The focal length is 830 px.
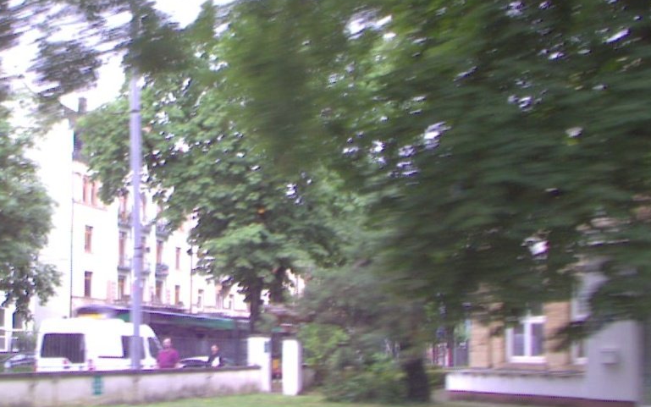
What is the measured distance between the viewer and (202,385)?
21.2 metres

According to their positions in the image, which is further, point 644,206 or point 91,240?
point 91,240

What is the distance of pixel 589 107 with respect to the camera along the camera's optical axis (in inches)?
432

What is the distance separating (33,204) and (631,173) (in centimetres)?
1432

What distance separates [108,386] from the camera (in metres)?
16.9

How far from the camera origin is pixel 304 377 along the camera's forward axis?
28.9 metres

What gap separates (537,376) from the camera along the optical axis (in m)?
22.7

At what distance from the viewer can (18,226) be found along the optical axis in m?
21.5

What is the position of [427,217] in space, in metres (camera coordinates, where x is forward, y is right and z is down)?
(10.05, 1.12, 0.18)

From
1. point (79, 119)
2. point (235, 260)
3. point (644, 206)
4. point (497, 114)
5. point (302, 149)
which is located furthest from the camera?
point (235, 260)

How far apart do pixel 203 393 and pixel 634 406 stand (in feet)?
32.9

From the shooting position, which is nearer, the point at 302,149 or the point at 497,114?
the point at 302,149

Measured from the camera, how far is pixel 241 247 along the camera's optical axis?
96.9 ft

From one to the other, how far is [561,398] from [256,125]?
604 inches

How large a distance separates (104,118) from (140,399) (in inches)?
598

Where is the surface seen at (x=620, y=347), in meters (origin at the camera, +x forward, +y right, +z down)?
(20.80, 6.63, 3.27)

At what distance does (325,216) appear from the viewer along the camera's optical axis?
3149 centimetres

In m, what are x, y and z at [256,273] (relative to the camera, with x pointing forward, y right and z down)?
(29.58, -2.42, 2.36)

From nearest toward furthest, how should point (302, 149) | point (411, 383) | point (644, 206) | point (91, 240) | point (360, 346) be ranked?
point (302, 149)
point (644, 206)
point (360, 346)
point (411, 383)
point (91, 240)

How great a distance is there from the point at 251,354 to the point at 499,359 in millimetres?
7175

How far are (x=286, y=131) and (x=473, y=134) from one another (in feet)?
7.28

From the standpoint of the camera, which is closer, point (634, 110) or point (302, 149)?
point (302, 149)

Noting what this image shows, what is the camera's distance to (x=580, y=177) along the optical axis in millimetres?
9749
